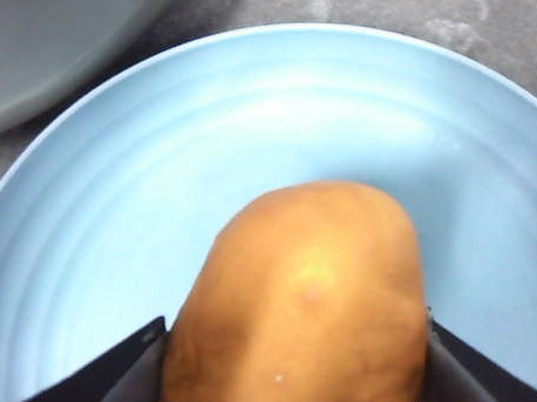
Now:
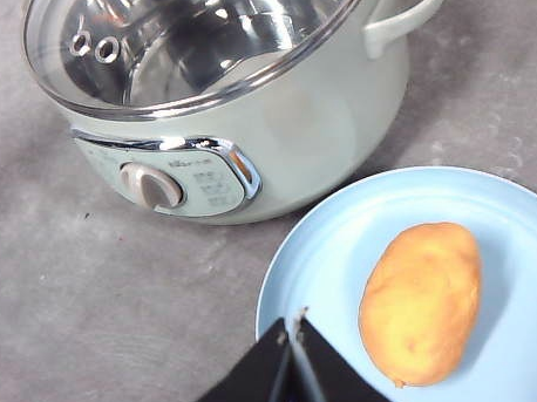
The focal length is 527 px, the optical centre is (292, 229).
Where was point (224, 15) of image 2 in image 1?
out of view
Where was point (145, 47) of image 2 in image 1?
out of view
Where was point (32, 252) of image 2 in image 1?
out of view
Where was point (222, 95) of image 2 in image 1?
out of view
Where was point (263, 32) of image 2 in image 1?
out of view
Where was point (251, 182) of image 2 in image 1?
out of view
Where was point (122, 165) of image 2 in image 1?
out of view
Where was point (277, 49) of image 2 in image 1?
out of view
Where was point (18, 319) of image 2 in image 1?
out of view
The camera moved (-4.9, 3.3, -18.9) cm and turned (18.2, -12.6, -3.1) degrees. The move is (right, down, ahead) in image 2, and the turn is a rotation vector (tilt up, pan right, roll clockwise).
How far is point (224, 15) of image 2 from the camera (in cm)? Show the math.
Same point in image 1: out of view, so can't triangulate
Depth by eye ≈ 44.3 cm
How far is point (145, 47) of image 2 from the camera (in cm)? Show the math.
Same point in image 1: out of view, so can't triangulate
Depth by eye ≈ 42.7 cm
